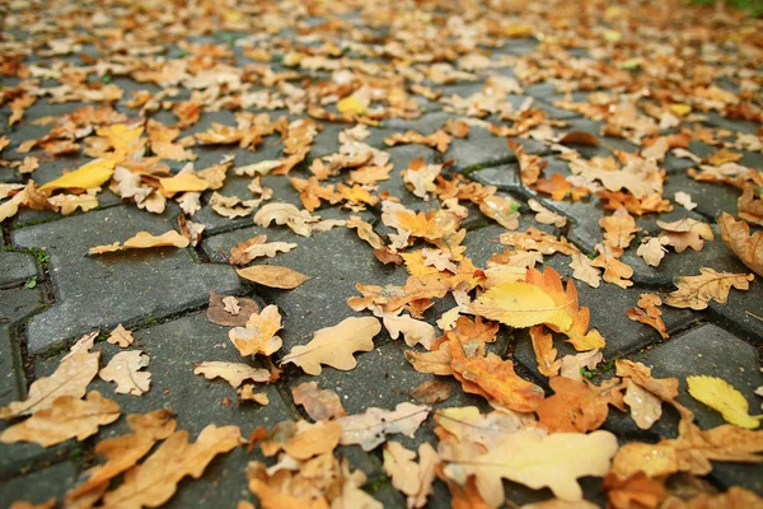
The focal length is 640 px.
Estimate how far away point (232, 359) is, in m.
0.46
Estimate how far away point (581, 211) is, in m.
0.64
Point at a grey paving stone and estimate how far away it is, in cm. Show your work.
Location: (113, 276)
Edge pixels: (52, 279), (230, 269)
Apparent size = √((230 - 52)² + (279 - 269)²) = 178 px
Physical size ≈ 14.5 cm
Distance from the camera = focal length × physical size / apparent size = 640 × 14.5 / 178 = 52.1 cm
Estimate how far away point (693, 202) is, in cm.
67.3
